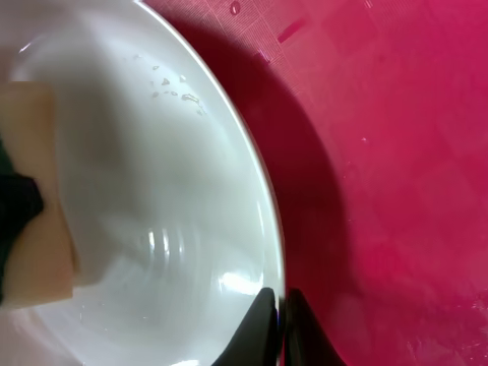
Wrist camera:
Question: Determine the lateral and vertical displacement of the end effector required to align it with the white plate at pixel (168,206) in the tool frame. Answer in centimetres. Answer in JSON. Use signs: + is left and down.
Answer: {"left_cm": 4.1, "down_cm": -1.2}

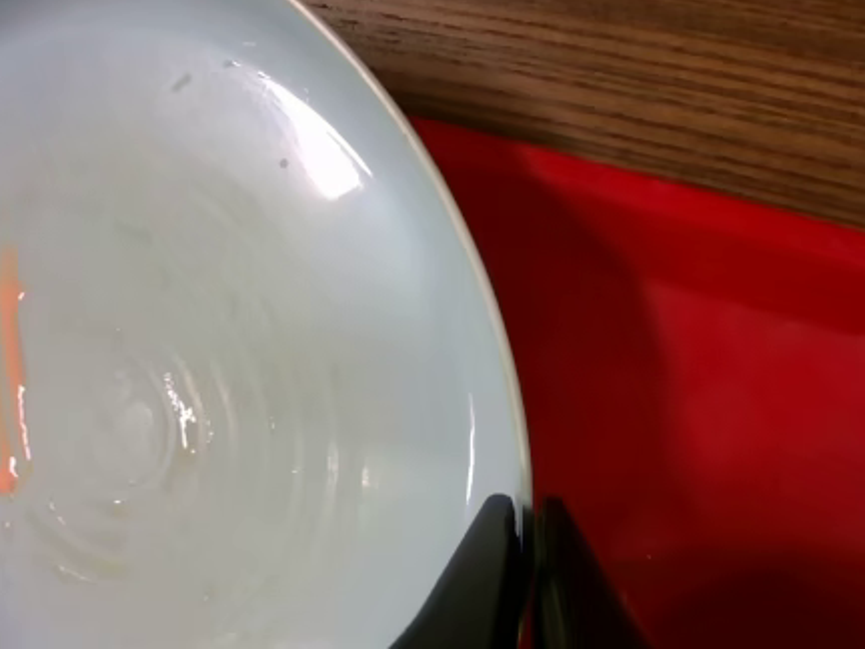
Question: Determine the lateral and vertical displacement of the end effector required to align it with the white plate at pixel (155,147) in the tool frame. Answer in centimetres. Answer in JSON. Use signs: + is left and down.
Answer: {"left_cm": 6.6, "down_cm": -4.6}

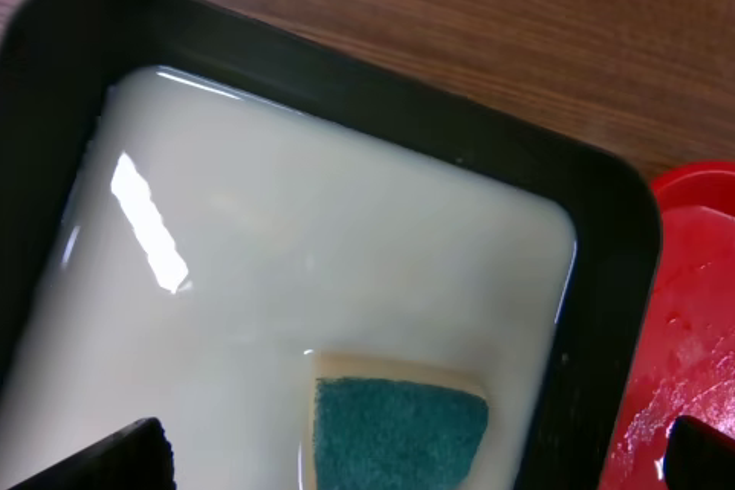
Question: Determine the lateral and vertical displacement of the end effector required to align it with the small black-rimmed tray at pixel (291,174) in the tool frame. Answer in centimetres. Answer in JSON. Use signs: + is left and down.
Answer: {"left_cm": 4.3, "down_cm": -2.7}

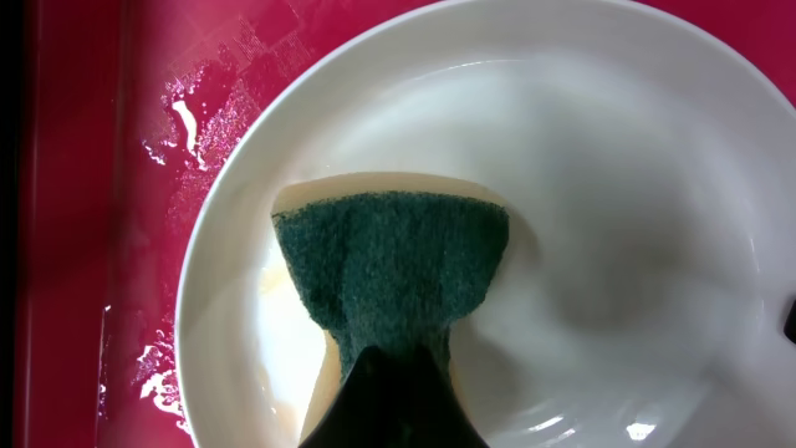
Question: Determine the lateral and vertical displacement of the end effector required to align it with the plate at pixel (576,103) in the tool frame. Answer in centimetres. Answer in JSON. Positive means left and down.
Answer: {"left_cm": -5.1, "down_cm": -5.3}

